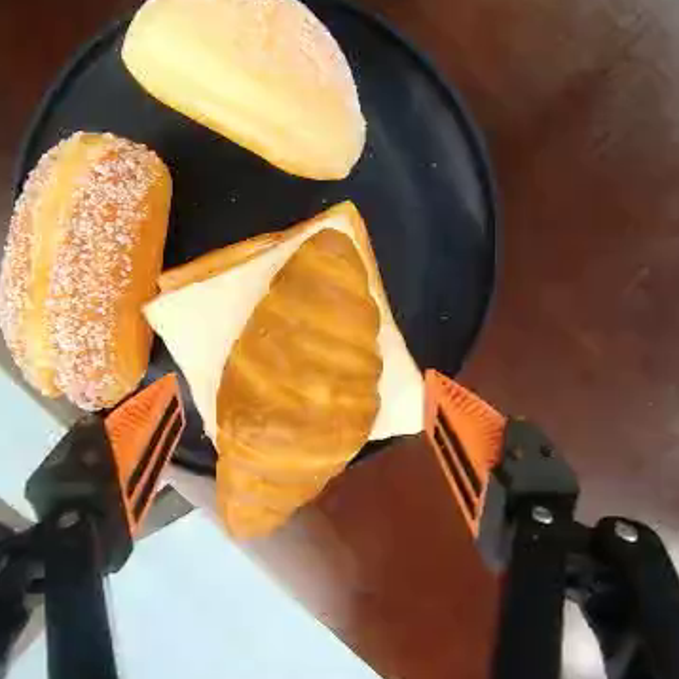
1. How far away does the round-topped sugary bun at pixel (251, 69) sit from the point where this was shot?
I'd estimate 17.5 centimetres.
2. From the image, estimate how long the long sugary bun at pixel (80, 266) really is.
It's 12.5 centimetres long.
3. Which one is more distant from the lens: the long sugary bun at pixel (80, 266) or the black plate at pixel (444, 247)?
The black plate.
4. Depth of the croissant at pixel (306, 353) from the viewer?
17.2 centimetres.
